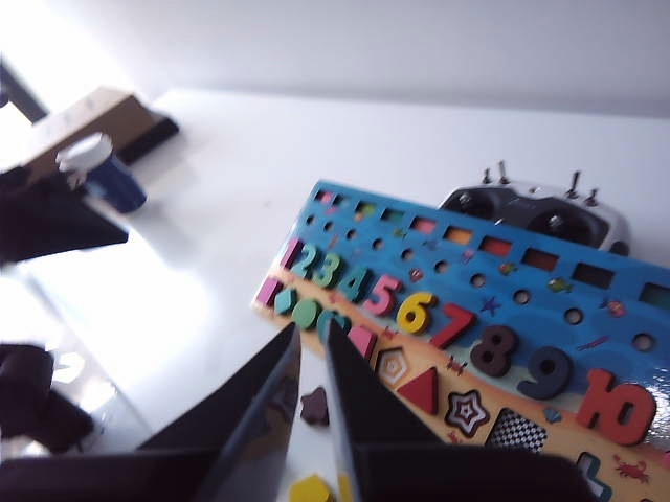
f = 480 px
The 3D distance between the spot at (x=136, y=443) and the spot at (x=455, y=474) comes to 504 millimeters.
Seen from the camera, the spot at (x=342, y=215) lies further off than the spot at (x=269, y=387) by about 406 millimeters.
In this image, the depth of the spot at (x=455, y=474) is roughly 58 millimeters.
